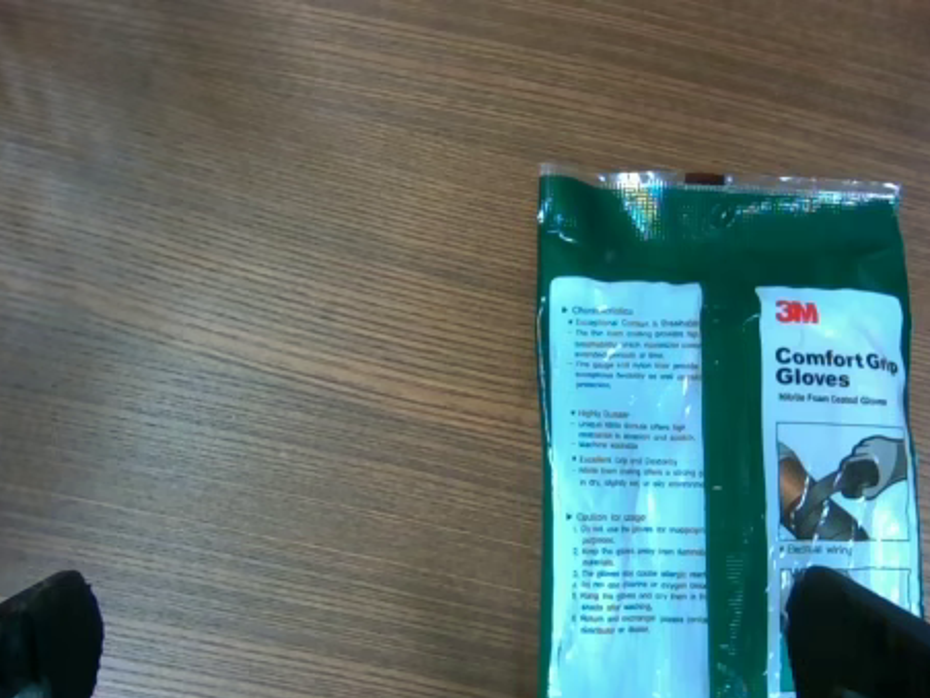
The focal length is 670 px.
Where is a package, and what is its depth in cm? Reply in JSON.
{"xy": [723, 281], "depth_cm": 23.5}
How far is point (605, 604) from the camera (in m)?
0.213
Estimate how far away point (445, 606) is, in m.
0.226
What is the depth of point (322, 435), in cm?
23.1
